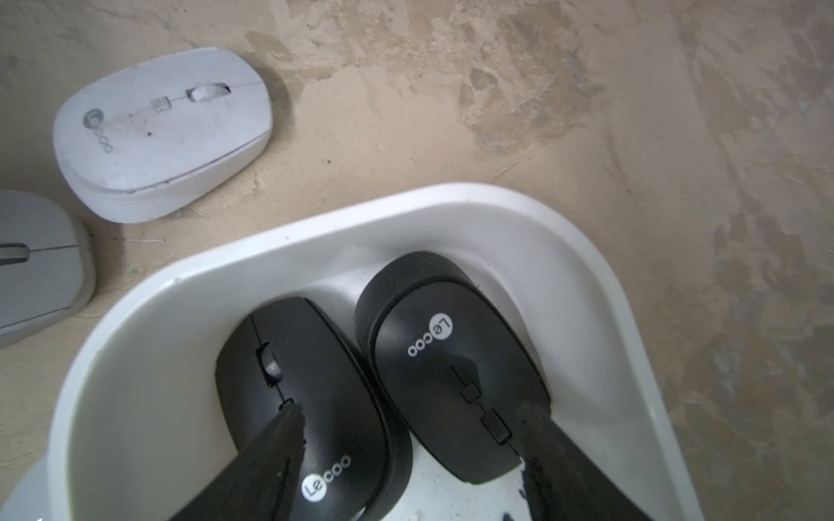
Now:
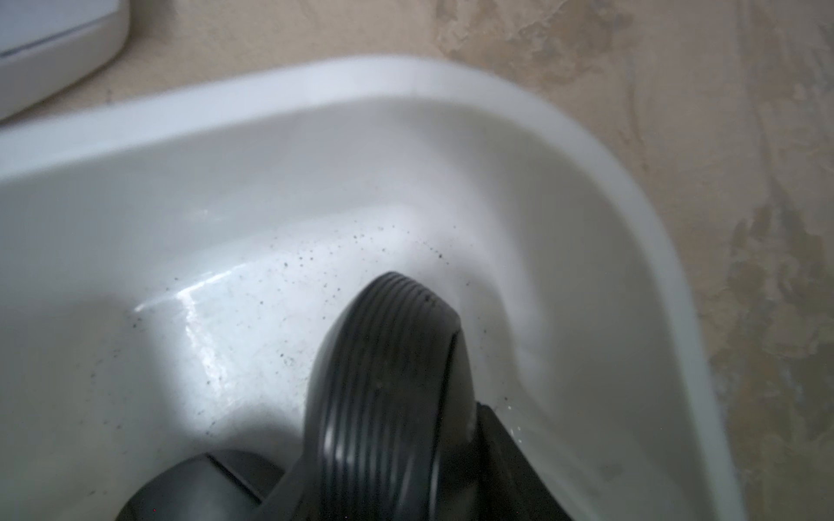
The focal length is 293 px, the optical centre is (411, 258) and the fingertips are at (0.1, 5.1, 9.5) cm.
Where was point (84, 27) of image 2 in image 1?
[247, 144]
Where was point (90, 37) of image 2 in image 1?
[249, 149]
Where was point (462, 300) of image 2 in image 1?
[492, 294]
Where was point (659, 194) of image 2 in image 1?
[643, 210]
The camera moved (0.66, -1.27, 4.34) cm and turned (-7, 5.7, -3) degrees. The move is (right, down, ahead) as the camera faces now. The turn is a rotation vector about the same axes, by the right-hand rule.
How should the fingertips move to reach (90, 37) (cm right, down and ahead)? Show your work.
Same point in image 1: (249, 149)
Lens distortion: small
Without the rotation = (249, 149) rotated by (7, -5.7, 3) degrees = (205, 87)
Disparity in x = 205 - 90 = 115 px
Pixels from centre = 205 - 411 = -206 px
Depth = (focal length · move right - pixels from centre · move ahead) / disparity = (293 · 0.66 - (-206) · 4.34) / 115 = (193.38 - (-894.04)) / 115 = 1087.42 / 115 = 9.5 cm
Right of the camera ≈ -10.5 cm
Down from the camera ≈ -6.7 cm
Offset = (right, down, depth) - fingertips = (-10.5, -6.7, 9.5) - (0.1, 5.1, 9.5) = (-10.6, -11.8, 0.0) cm
Would closing now pinch that exact spot? no
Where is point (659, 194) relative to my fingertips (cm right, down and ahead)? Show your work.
Same point in image 1: (643, 210)
Lens distortion: small
Without the rotation = (643, 210) rotated by (7, -5.7, 3) degrees = (607, 188)
Disparity in x = 607 - 659 = -52 px
Pixels from centre = 607 - 411 = 196 px
Depth = (focal length · move right - pixels from centre · move ahead) / disparity = (293 · 0.66 - 196 · 4.34) / (-52) = (193.38 - 850.64) / (-52) = -657.26 / (-52) = 12.6 cm
Right of the camera ≈ 10.6 cm
Down from the camera ≈ -2.6 cm
Offset = (right, down, depth) - fingertips = (10.6, -2.6, 12.6) - (0.1, 5.1, 9.5) = (10.5, -7.7, 3.1) cm
Would closing now pinch that exact spot? no
